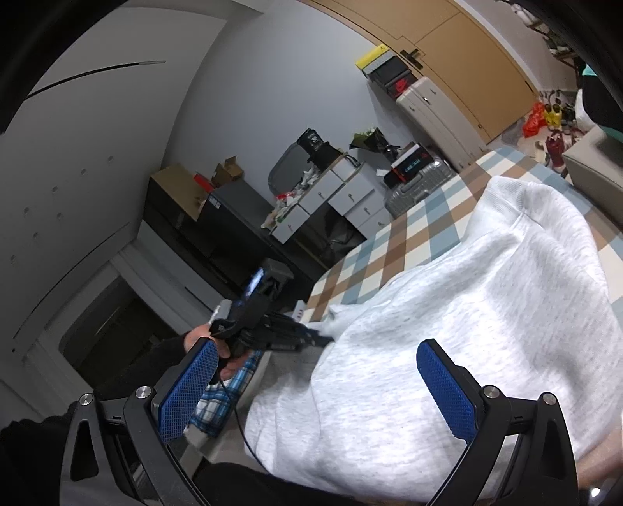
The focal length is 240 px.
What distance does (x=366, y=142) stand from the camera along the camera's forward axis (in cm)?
151.1

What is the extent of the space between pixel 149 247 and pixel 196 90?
2.05 m

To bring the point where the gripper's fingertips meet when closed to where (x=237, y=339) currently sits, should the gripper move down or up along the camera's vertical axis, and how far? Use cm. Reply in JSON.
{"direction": "down", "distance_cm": 4.8}

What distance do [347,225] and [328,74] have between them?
1268mm

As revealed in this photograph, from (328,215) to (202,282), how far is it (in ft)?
5.82

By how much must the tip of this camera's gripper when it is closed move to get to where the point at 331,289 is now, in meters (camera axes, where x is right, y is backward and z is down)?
(0.036, -0.546, 0.020)

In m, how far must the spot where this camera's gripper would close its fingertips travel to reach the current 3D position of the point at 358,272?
0.49

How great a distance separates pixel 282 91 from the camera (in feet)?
5.24

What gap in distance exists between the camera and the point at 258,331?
0.910 feet

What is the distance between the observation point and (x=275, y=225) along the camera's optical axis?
6.324 feet

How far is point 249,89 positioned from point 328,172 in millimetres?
1158

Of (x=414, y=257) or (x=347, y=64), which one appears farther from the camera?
(x=347, y=64)

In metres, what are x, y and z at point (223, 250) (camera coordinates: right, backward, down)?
(-0.957, -2.303, -0.188)

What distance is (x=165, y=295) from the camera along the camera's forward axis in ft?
9.02

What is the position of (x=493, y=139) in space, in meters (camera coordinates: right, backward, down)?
(1.345, -1.288, -0.999)

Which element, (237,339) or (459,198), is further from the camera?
(459,198)

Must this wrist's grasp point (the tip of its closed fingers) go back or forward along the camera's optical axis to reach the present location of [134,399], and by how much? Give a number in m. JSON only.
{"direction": "back", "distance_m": 0.072}

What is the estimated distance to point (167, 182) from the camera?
211.4 cm

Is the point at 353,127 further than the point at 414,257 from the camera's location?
Yes

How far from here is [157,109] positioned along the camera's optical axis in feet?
5.00

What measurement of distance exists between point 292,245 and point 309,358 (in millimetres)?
1877

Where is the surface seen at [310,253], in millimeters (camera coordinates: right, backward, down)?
(-73, -2131, -144)

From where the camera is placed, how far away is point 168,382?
0.230 feet

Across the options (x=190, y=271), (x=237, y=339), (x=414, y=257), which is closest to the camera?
(x=237, y=339)

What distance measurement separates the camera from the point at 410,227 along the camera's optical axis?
54.9 cm

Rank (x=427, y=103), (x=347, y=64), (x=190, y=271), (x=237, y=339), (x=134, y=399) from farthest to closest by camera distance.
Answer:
(x=190, y=271) → (x=347, y=64) → (x=427, y=103) → (x=237, y=339) → (x=134, y=399)

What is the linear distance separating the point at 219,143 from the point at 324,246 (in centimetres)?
149.3
